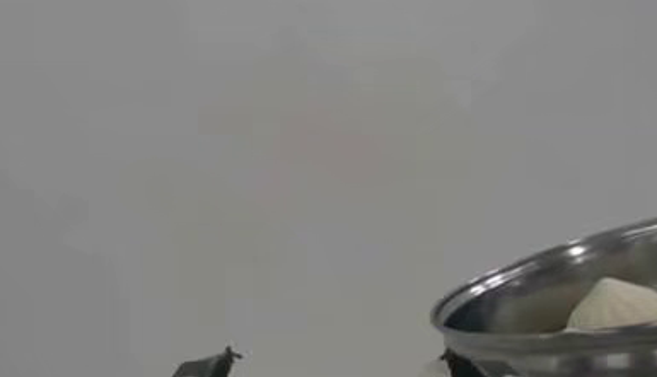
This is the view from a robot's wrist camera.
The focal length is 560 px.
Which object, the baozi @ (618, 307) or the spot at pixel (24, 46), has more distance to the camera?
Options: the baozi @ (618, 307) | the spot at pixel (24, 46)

the spot at pixel (24, 46)

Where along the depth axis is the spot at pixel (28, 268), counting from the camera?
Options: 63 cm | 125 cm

63 cm

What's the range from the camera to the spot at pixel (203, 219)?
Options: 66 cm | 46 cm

66 cm

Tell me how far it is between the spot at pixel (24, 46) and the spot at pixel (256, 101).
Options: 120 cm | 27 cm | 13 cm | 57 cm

27 cm

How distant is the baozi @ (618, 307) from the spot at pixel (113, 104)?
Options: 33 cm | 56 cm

56 cm

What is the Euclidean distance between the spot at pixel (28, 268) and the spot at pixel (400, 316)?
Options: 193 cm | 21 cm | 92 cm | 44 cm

44 cm

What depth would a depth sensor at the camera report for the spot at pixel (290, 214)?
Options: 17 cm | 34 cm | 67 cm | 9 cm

67 cm

